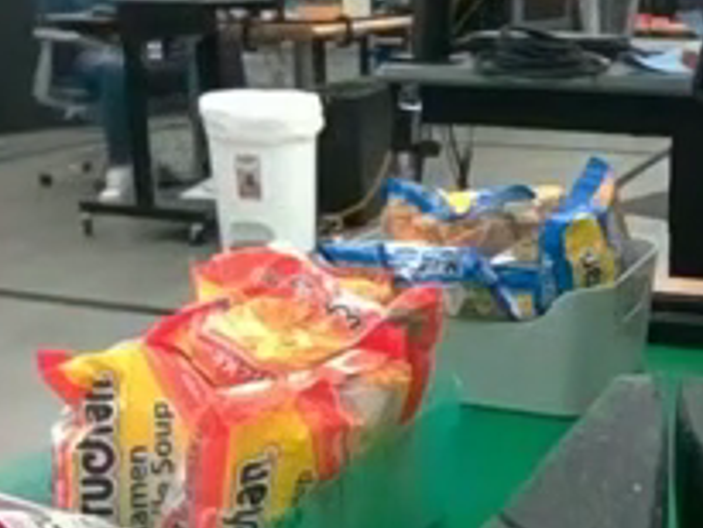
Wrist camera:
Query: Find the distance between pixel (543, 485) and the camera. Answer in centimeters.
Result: It's about 8.0 cm away.
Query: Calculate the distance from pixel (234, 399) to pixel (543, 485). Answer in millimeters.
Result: Best guess: 324 mm.
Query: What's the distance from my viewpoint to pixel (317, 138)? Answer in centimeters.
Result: Approximately 408.4 cm.
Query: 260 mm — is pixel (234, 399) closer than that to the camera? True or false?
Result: false
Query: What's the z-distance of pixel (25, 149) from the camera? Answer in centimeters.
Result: 635.3 cm, roughly.
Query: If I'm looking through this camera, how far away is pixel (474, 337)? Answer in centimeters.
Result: I'd estimate 64.5 cm.
